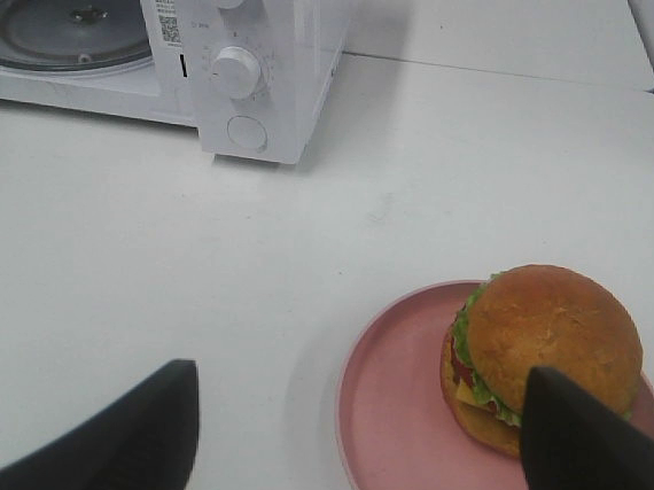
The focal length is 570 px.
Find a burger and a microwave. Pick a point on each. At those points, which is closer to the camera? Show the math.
Burger: at (539, 356), depth ≈ 28.9 cm
Microwave: at (246, 69), depth ≈ 44.6 cm
Depths: 28.9 < 44.6
Answer: burger
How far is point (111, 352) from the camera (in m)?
0.402
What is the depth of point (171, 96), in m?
0.498
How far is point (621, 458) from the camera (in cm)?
8.6
